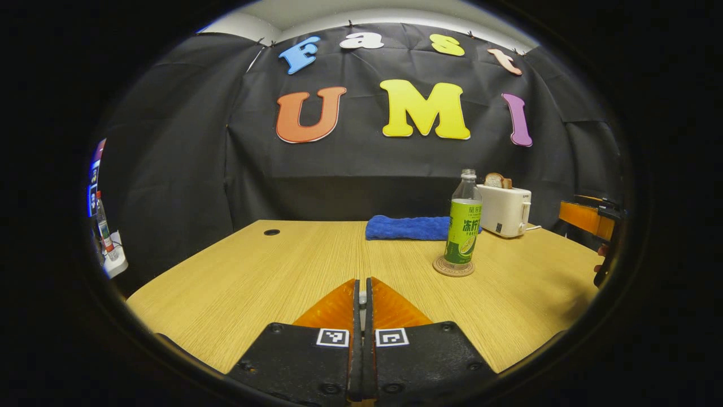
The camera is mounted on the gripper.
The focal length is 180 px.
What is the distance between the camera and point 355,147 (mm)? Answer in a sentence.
In camera coordinates, point 355,147 has a depth of 623 mm.

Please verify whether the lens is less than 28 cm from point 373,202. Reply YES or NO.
NO

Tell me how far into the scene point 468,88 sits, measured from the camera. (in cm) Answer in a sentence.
Point 468,88 has a depth from the camera of 49.1 cm.

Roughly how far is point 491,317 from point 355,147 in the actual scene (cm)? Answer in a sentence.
The vector from point 491,317 to point 355,147 has a length of 66.3 cm.

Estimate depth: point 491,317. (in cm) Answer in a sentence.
In camera coordinates, point 491,317 has a depth of 14.6 cm.

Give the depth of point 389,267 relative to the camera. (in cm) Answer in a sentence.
From the viewpoint of this photo, point 389,267 is 32.9 cm away.

